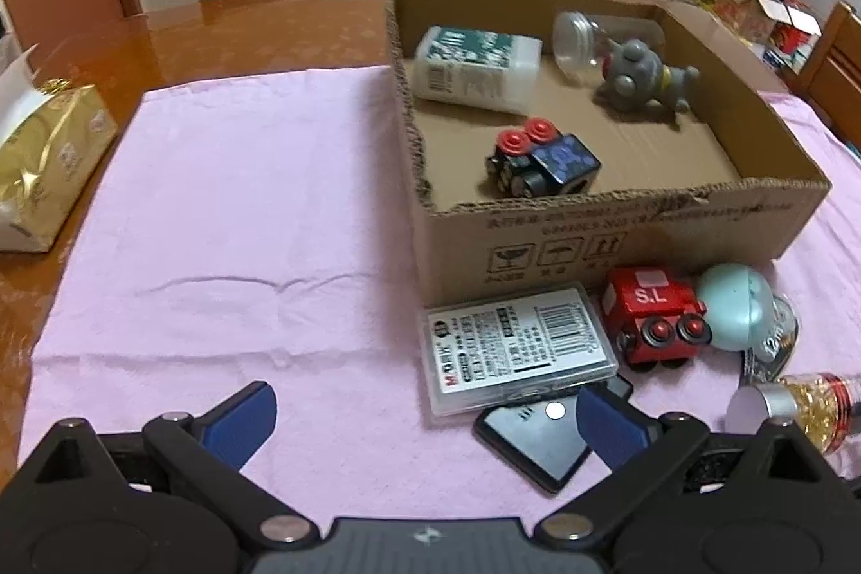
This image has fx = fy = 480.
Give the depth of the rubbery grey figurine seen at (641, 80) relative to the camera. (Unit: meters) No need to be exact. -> Estimated at 0.30 m.
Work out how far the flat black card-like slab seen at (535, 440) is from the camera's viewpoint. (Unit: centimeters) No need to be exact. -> It's about 20 cm away.
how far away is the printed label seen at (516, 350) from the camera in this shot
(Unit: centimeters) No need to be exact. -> Roughly 21 cm from the viewpoint.
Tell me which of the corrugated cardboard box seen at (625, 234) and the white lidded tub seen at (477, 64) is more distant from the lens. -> The white lidded tub lies farther out.
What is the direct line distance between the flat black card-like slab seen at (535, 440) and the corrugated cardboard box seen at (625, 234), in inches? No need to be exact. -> roughly 4 in
